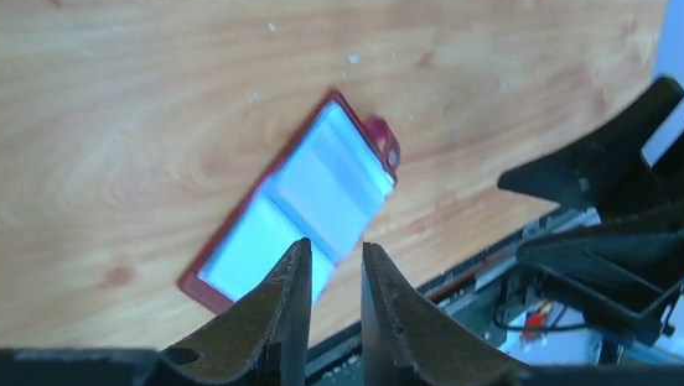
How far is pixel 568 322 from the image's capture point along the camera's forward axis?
746 mm

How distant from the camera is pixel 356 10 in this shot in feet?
1.13

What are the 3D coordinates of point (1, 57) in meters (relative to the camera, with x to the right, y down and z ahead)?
(-0.142, -0.057, 0.220)

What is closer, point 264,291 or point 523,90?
point 264,291

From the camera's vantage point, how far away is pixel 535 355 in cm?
73.1

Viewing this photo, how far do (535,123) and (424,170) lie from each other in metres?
0.18

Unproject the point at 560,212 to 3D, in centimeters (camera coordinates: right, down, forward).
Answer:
(27.0, 2.4, 66.1)

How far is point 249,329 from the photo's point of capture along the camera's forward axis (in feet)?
0.28

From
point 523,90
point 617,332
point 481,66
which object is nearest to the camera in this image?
point 481,66

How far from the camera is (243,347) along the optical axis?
0.08 meters

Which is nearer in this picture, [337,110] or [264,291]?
[264,291]

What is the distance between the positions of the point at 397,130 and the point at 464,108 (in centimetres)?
8.4

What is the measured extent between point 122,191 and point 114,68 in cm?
6.2

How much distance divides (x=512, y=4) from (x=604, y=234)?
0.25m

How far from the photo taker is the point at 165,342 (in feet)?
1.04

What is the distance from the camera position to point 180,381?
1.36 inches

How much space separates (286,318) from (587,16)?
58.7 centimetres

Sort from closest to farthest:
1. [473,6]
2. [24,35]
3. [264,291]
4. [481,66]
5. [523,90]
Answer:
[264,291], [24,35], [473,6], [481,66], [523,90]

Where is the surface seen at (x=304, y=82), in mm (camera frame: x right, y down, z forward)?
(-23, -69, 333)

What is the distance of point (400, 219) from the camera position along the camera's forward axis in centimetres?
44.1

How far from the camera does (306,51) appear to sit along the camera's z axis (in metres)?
0.33

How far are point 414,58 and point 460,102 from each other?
2.91 inches

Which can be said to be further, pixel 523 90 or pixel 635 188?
pixel 523 90
